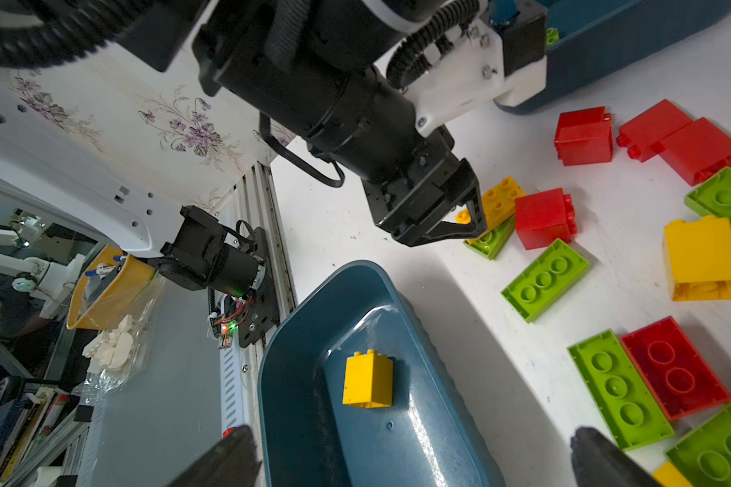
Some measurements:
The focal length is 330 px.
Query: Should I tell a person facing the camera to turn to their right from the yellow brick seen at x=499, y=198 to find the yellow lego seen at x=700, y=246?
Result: No.
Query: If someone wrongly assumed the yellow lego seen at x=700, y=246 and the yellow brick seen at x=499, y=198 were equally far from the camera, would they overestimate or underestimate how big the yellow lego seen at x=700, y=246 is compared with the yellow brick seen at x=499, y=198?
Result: Overestimate.
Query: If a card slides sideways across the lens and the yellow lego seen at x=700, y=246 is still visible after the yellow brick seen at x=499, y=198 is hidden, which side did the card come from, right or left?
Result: Left.
